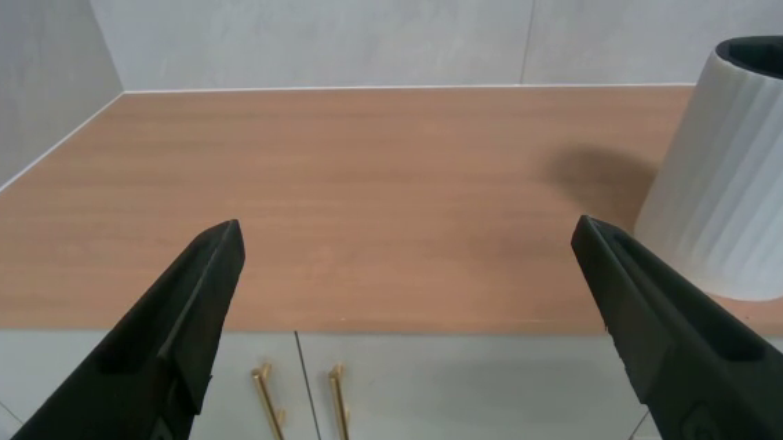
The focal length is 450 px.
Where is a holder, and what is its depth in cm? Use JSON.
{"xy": [745, 166], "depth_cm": 35.6}
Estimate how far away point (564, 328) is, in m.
0.40
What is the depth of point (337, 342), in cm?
44.0
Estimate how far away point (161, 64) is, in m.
0.88
